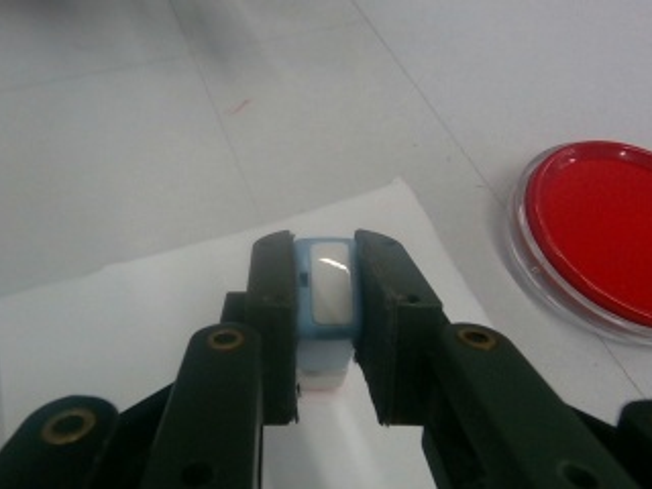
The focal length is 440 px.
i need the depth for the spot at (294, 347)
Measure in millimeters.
~78 mm.
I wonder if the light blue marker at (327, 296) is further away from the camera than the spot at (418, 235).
No.
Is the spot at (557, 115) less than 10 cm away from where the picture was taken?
No.
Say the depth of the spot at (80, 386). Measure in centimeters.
~12.4 cm.
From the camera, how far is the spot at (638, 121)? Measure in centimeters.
~21.5 cm.
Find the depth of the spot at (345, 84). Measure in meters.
~0.204 m.
